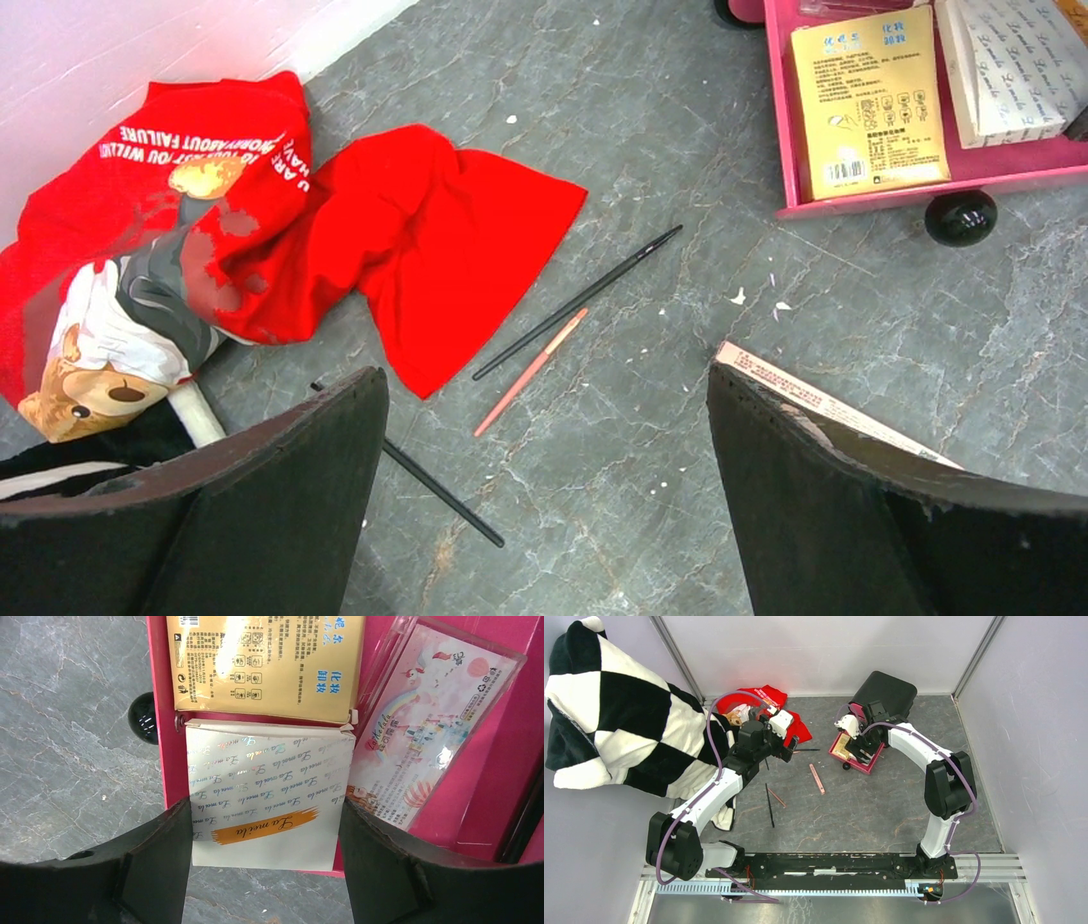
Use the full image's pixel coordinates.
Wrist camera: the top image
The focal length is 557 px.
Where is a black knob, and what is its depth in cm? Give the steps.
Location: (960, 216)
Edges: (960, 192), (960, 246)
Size in the image = 246 − 192 = 54 px
Actual size ≈ 2.8 cm
Distance from the camera = focal length × actual size ÷ size in the image = 557 × 2.8 ÷ 54 = 28.9 cm
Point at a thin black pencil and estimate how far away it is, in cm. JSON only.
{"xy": [578, 301], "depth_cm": 34.9}
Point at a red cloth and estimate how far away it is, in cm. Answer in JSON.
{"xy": [386, 244], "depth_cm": 34.4}
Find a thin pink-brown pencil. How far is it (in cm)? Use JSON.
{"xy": [532, 373], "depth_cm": 34.3}
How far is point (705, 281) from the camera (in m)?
0.339
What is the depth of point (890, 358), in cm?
30.7
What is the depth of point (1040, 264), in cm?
30.5
